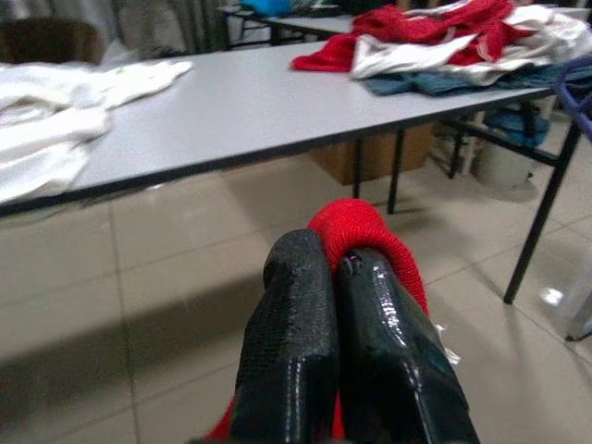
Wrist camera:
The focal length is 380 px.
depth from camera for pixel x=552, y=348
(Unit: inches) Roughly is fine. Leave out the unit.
38

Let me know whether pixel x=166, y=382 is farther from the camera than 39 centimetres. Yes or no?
yes

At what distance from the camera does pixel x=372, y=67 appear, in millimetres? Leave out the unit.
638

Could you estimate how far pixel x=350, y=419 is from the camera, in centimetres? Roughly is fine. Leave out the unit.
6

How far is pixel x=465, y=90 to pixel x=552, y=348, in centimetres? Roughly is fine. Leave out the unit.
74

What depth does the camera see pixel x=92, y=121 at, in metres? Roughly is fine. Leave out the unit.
0.52

